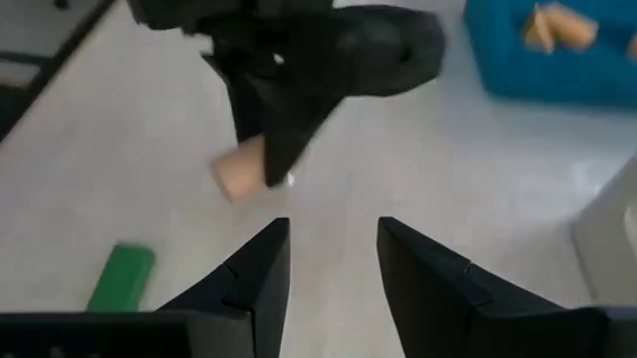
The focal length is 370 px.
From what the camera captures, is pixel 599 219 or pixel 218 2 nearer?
pixel 218 2

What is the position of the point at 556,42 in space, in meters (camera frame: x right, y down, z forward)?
(0.273, -0.157, 0.422)

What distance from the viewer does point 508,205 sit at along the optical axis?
0.948 ft

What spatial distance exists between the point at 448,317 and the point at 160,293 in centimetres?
20.9

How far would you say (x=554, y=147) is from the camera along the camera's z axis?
1.077ft

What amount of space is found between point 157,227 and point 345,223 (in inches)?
5.26

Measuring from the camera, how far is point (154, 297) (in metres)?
0.226

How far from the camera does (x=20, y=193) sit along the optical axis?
0.261 meters

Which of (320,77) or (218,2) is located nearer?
(320,77)

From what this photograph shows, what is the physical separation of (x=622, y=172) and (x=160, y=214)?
0.310m

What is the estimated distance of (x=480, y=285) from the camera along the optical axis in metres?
0.068

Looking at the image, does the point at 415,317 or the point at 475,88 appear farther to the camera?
the point at 475,88

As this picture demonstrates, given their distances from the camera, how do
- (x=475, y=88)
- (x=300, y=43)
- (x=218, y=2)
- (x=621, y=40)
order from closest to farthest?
(x=300, y=43), (x=218, y=2), (x=475, y=88), (x=621, y=40)

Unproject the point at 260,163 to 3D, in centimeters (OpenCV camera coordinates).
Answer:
(-3.5, -0.9, 21.6)

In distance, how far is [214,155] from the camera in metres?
0.295

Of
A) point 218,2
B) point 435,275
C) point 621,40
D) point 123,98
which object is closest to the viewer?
point 435,275

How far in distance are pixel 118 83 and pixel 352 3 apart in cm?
27.9

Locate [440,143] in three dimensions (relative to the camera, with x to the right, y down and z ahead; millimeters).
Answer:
(106, -31, 321)

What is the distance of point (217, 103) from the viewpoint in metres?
0.327

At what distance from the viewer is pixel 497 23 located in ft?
1.117

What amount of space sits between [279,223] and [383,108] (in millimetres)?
261

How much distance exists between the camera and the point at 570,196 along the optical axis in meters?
0.298

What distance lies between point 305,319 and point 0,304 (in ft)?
0.615
